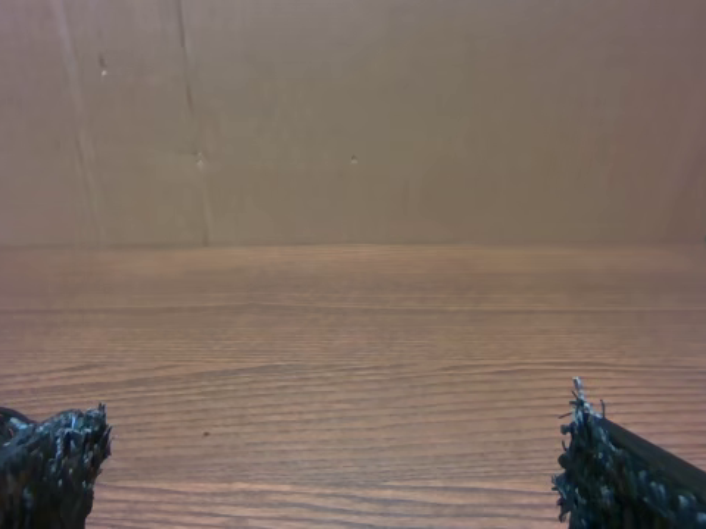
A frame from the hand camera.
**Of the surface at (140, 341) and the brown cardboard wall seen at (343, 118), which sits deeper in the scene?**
The brown cardboard wall seen at (343, 118).

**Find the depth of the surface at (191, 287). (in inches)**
21.0 in.

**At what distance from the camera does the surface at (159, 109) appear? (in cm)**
56.4 cm.

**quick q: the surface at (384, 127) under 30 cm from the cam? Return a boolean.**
False

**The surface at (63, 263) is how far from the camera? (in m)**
0.589 m.

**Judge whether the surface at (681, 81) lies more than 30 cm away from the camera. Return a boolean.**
True

